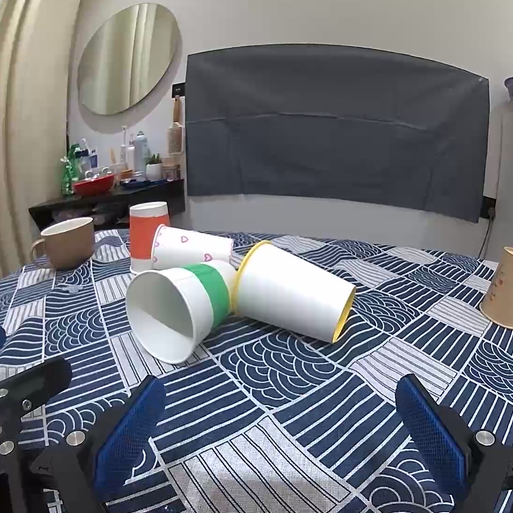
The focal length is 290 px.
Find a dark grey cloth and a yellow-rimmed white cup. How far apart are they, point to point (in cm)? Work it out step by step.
Dark grey cloth: at (333, 132), depth ≈ 85.4 cm
Yellow-rimmed white cup: at (293, 300), depth ≈ 22.9 cm
Difference across the image ≈ 59.9 cm
Depth difference = 85.4 - 22.9 = 62.5 cm
Total distance = √(difference across the image² + depth difference²) = √(59.9² + 62.5²) = 86.6 cm
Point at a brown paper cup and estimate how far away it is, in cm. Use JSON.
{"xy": [509, 286], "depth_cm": 25.5}
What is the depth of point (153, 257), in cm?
29.5
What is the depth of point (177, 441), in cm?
15.1
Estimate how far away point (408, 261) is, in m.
0.442
